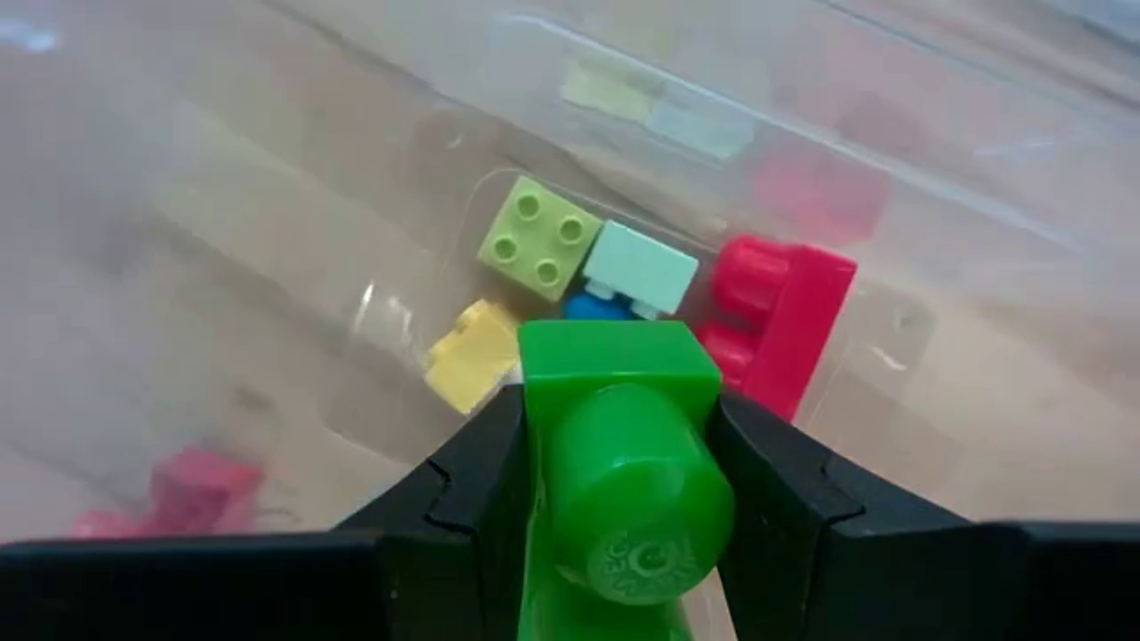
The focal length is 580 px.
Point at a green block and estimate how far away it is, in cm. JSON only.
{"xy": [544, 232], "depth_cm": 19.3}
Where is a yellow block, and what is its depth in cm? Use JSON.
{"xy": [472, 357], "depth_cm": 19.3}
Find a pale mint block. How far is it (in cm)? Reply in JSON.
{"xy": [635, 267], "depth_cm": 18.6}
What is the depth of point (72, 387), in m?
0.24
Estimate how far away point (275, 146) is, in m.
0.22
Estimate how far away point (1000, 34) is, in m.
0.20
